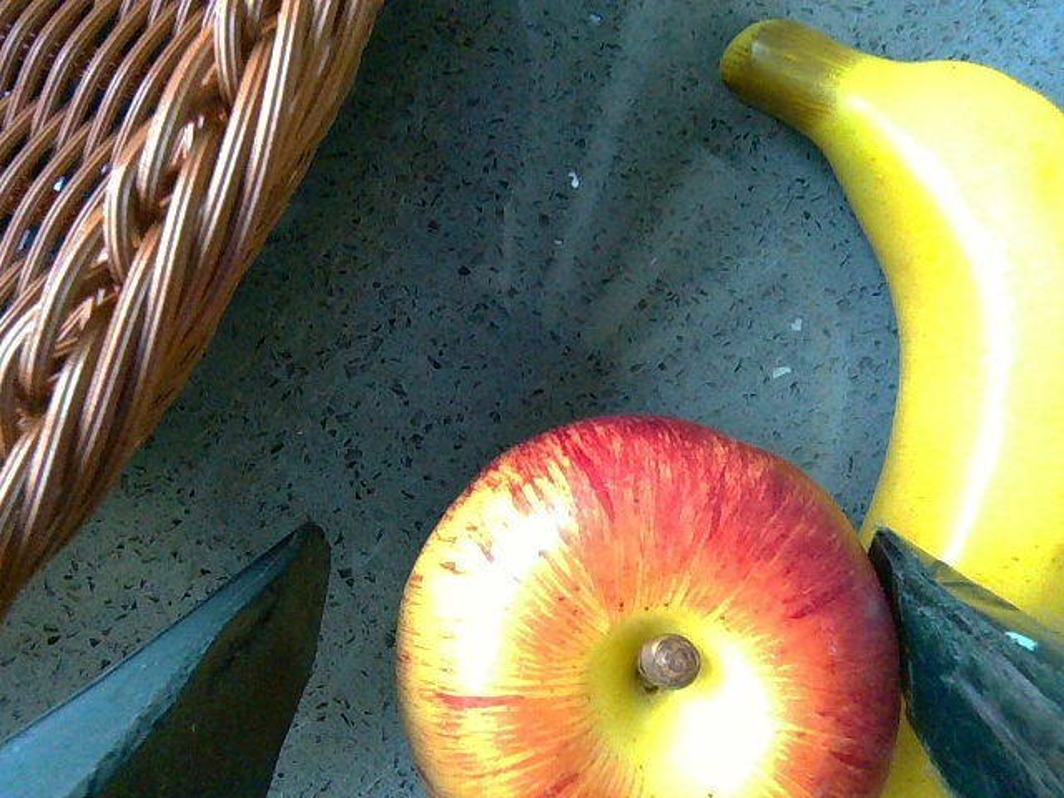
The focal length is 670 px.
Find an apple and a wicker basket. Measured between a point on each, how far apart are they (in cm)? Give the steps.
Apple: at (644, 610), depth ≈ 7.8 cm
Wicker basket: at (163, 123), depth ≈ 7.5 cm
Difference in the image plane ≈ 7.9 cm
Depth difference = 7.8 - 7.5 = 0.3 cm
Straight-line distance = sqrt(difference in the image plane^2 + depth difference^2) = sqrt(7.9^2 + 0.3^2) = 7.9 cm
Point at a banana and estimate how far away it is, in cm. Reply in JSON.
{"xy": [943, 150], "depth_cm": 13.1}
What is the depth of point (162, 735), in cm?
6.1
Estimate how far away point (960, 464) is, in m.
0.123
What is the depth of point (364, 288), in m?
0.149
